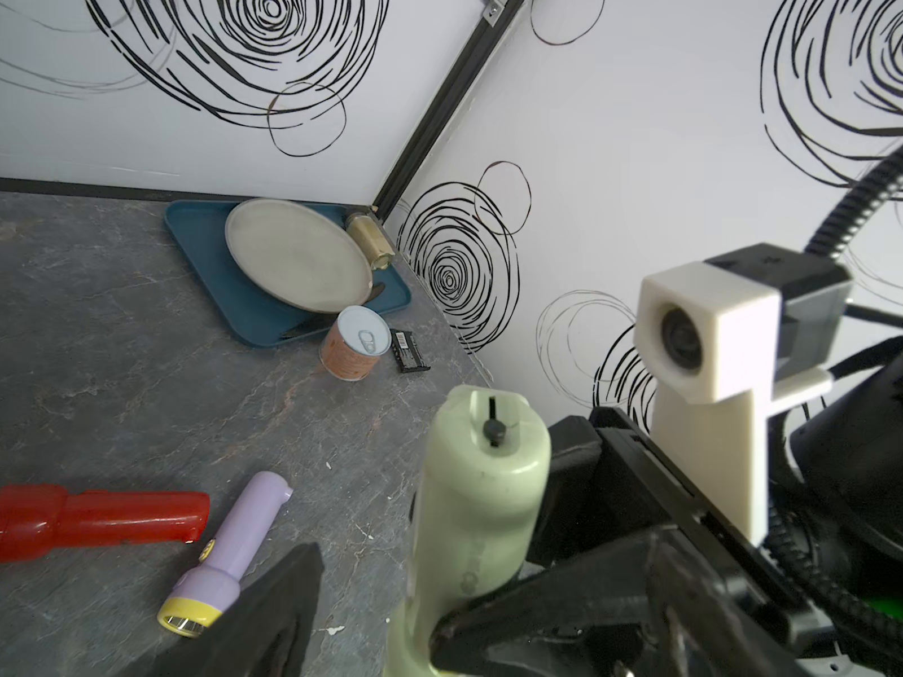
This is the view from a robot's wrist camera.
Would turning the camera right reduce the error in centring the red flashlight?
no

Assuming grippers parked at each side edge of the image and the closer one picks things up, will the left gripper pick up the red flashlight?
yes

